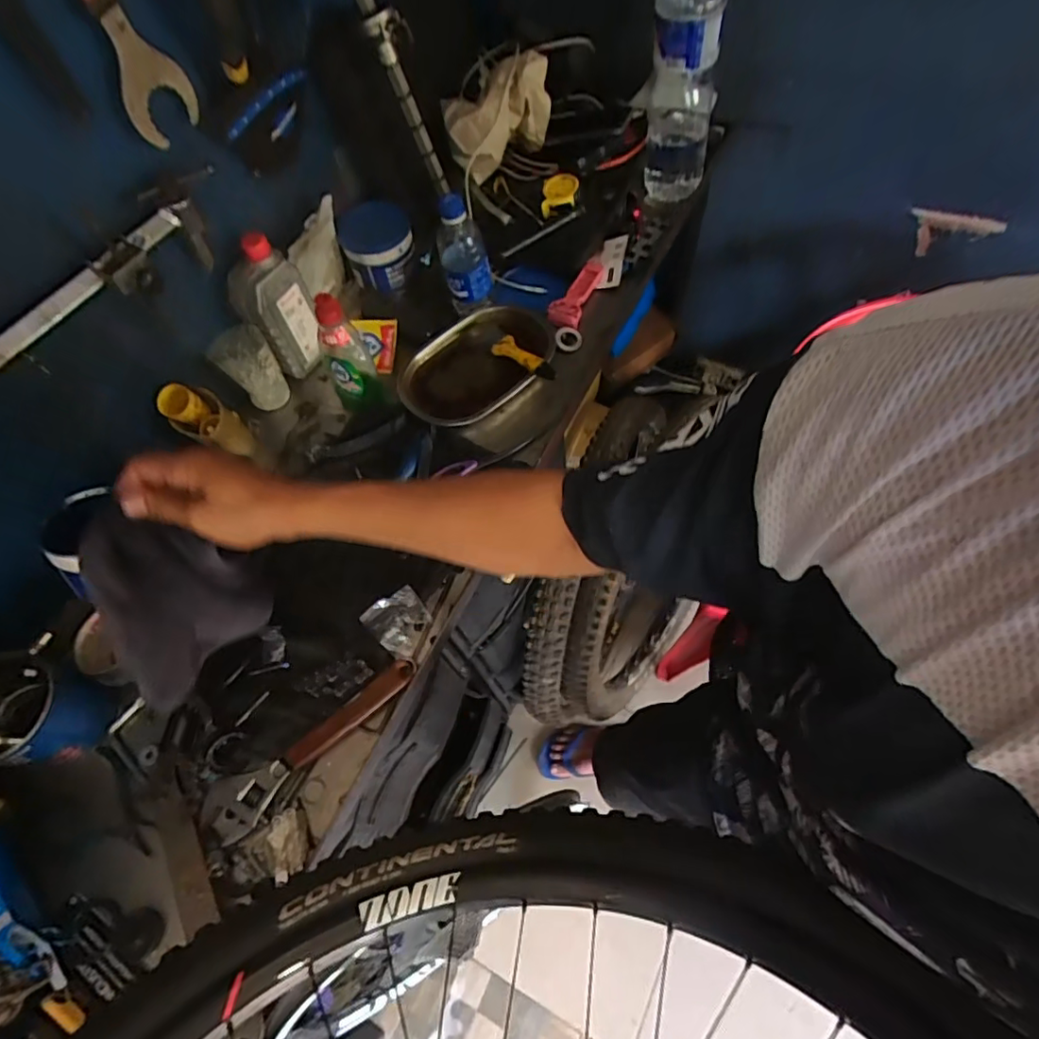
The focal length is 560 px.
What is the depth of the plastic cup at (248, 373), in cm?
74.4
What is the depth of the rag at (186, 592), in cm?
44.5
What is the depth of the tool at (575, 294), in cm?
81.6
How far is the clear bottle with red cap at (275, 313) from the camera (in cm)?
72.8
